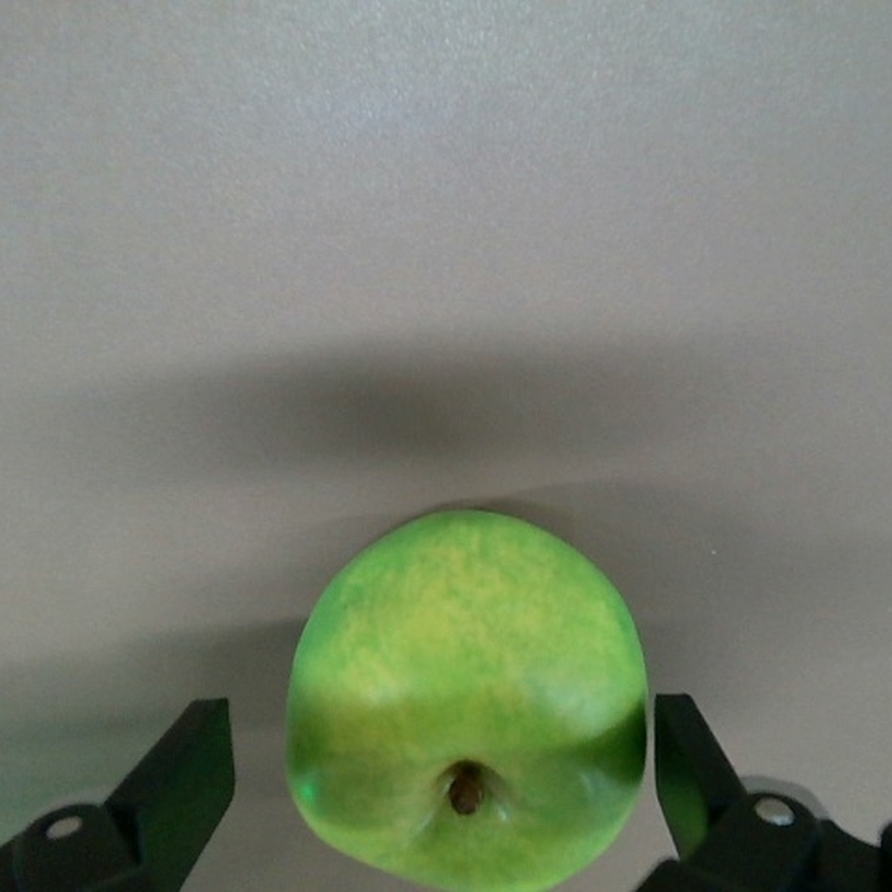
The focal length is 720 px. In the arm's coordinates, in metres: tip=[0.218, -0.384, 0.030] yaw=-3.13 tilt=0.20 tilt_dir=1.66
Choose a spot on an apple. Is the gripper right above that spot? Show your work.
Apple: at (471, 716)
Where the gripper would land: (444, 710)
Offset right in the image ≈ 0.006 m
Offset up in the image ≈ 0.021 m
Image right, in the arm's axes = (cos(yaw), sin(yaw)) = (cos(-3.13), sin(-3.13)) = (-1.000, -0.012)
Image up, in the arm's axes = (-sin(yaw), cos(yaw)) = (0.012, -1.000)
Move = offset right × image right + offset up × image up = 0.006 × (-1.000, -0.012) + 0.021 × (0.012, -1.000) = (-0.006, -0.021) m
Target = tip + move = (0.218, -0.384) + (-0.006, -0.021) = (0.212, -0.405) m
Distance to move = √((-0.006)² + (-0.021)²) = 0.022 m
Lined up (within 0.02 m)? 0.022 ≥ 0.02, so no
